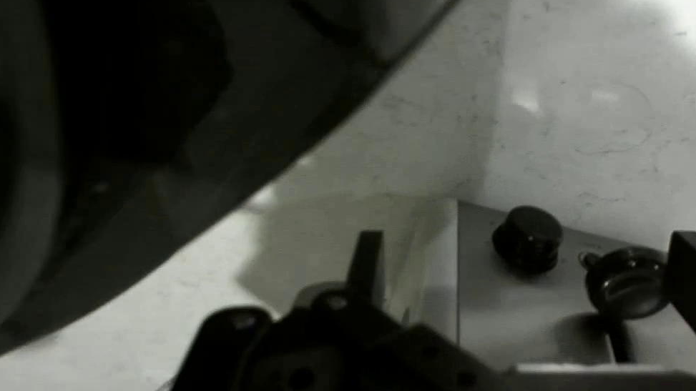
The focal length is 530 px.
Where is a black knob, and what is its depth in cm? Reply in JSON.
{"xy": [526, 238], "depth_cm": 21.1}
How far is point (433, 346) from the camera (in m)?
0.093
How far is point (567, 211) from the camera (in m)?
0.274
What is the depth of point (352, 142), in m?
0.257
